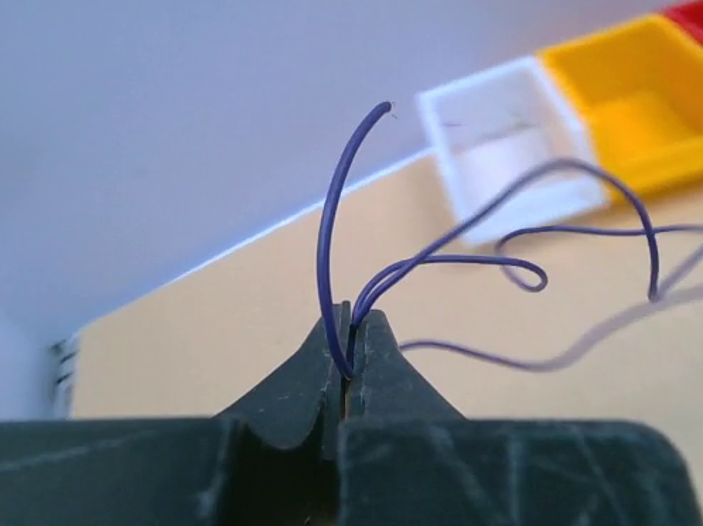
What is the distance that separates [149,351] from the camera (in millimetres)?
569

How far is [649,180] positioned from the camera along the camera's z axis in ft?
1.40

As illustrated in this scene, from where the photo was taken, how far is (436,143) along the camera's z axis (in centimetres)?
49.1

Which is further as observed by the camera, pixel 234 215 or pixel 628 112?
pixel 234 215

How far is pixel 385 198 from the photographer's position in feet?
1.95

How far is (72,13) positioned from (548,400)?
0.48 m

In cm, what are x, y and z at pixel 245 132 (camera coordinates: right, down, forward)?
(-10.6, -13.1, 56.0)

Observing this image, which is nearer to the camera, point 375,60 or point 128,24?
point 128,24

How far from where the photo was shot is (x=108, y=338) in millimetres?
607

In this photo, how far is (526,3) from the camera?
1.802 ft

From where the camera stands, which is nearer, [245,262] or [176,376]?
[176,376]

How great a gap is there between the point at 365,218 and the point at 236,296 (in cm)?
15.6

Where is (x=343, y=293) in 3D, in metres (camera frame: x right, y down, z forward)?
(-0.008, 0.028, 0.521)

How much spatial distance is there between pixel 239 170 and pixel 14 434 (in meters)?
0.57

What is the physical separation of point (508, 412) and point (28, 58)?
0.48 metres

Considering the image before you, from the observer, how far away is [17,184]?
0.54 metres

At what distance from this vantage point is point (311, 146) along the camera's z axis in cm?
58.8

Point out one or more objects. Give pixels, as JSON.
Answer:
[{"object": "dark blue wire", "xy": [327, 228]}]
